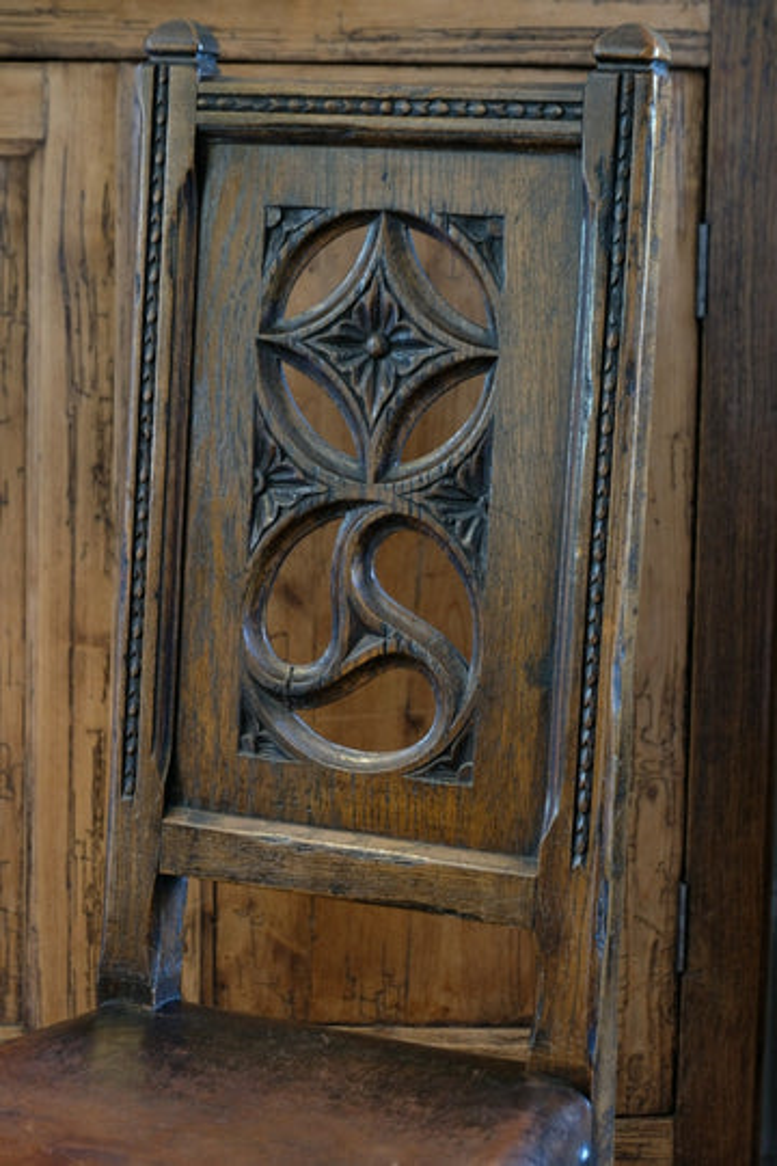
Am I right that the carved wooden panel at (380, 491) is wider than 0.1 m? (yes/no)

Yes

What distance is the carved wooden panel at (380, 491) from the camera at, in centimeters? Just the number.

164.8

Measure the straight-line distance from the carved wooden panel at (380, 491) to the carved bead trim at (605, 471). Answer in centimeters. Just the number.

16.8

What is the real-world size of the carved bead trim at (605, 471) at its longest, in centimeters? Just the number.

52.3

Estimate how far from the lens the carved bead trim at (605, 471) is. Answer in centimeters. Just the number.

157.4

